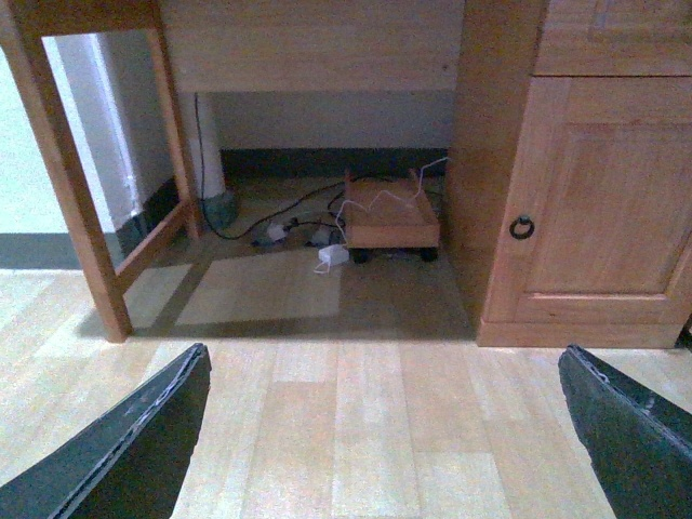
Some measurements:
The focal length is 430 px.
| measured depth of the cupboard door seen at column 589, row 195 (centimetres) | 74 |
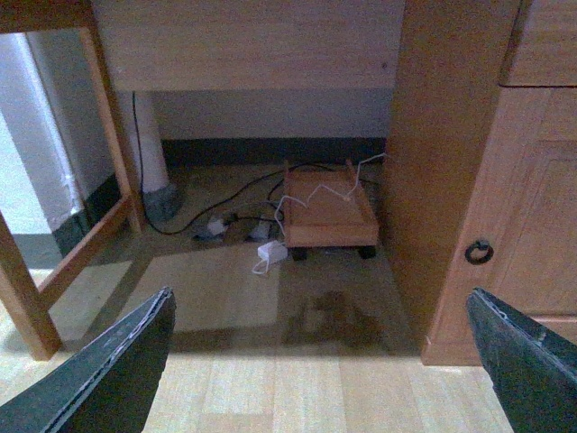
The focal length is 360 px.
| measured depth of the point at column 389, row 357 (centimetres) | 72 |
